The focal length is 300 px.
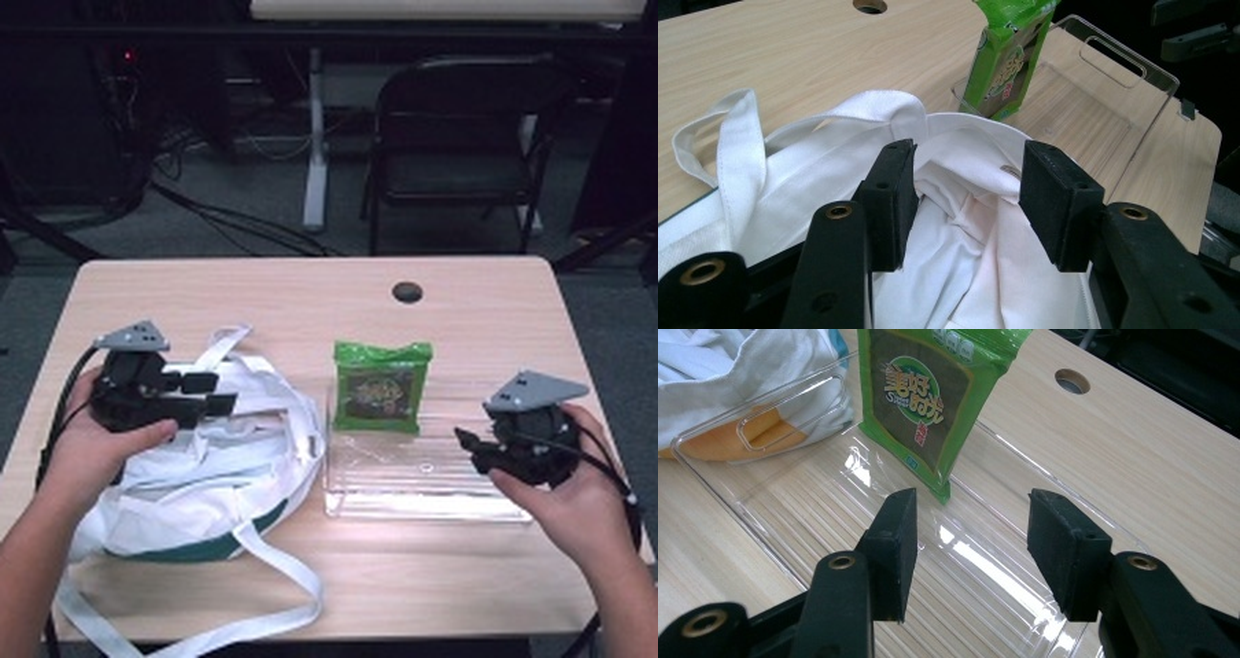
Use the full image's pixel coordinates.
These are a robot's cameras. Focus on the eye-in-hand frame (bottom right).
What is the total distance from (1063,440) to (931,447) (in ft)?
0.586

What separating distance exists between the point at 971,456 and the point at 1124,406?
234mm

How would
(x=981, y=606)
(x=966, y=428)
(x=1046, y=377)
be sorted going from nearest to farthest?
1. (x=966, y=428)
2. (x=981, y=606)
3. (x=1046, y=377)

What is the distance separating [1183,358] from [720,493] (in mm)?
1100

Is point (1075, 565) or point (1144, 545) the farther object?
point (1144, 545)

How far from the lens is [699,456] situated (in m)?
0.234

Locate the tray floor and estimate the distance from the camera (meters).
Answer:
(988, 570), 0.243 meters

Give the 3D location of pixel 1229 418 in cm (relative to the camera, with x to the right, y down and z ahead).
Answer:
(74.4, -19.7, 78.5)

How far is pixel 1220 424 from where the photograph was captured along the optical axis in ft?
2.639

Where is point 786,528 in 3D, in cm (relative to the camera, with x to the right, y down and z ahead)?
(-12.7, 2.8, 23.2)

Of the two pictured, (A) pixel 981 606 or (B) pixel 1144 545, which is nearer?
(A) pixel 981 606

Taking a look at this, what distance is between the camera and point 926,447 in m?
0.233

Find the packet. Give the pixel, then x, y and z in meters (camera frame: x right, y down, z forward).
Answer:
(926, 405), at (-0.016, -0.062, 0.210)

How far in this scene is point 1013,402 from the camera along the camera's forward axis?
35.2 centimetres

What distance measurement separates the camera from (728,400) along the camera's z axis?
182 mm

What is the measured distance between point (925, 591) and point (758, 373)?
0.188m

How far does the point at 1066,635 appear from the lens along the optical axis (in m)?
0.228

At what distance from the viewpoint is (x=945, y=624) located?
0.711ft

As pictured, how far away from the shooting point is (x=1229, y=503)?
329 millimetres
